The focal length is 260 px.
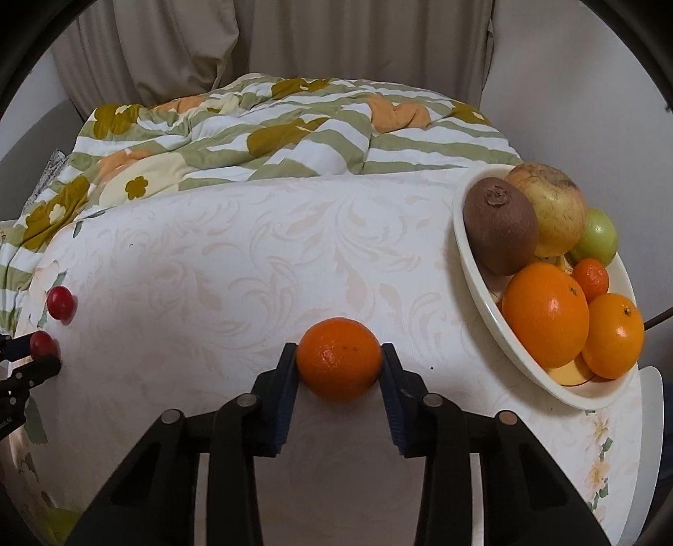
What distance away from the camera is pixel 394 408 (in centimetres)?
8.3

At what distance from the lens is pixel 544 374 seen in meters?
0.086

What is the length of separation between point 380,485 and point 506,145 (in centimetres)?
86.7

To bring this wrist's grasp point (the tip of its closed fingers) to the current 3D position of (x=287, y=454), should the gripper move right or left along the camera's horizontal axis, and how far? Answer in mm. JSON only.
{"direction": "left", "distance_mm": 25}

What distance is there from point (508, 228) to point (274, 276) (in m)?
0.132

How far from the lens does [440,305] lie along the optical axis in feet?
0.470

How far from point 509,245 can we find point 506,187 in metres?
0.032

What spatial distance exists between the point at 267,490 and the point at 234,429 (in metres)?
0.064

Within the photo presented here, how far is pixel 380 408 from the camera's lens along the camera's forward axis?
0.115 meters

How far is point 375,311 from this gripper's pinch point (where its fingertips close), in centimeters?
3.3

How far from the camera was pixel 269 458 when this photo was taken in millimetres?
102

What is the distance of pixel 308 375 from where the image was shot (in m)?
0.101

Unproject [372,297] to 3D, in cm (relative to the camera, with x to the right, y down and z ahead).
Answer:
(2.0, 0.6, 14.5)

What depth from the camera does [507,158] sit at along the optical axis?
54.1 cm

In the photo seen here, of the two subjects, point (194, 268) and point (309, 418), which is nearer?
point (309, 418)

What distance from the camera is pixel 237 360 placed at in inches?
4.95

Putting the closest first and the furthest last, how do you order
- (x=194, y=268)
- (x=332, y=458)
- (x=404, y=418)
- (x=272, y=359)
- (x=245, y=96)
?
(x=404, y=418) < (x=332, y=458) < (x=272, y=359) < (x=194, y=268) < (x=245, y=96)

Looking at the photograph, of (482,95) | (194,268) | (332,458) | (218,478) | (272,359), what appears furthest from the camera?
(482,95)

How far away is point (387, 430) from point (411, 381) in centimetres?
3.9

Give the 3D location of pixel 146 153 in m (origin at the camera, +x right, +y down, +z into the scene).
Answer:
(-0.565, -0.396, 0.531)

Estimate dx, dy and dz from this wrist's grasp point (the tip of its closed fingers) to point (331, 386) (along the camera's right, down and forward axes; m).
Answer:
(-0.003, 0.003, -0.031)

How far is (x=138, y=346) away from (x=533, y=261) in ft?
0.914

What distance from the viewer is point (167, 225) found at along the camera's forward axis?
174 mm

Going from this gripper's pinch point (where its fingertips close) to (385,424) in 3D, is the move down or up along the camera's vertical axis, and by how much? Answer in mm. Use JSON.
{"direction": "down", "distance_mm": 30}

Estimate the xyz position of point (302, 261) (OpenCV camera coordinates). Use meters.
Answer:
(-0.021, -0.016, 0.157)

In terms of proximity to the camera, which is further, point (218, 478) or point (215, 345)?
point (215, 345)

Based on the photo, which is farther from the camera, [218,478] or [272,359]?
[272,359]
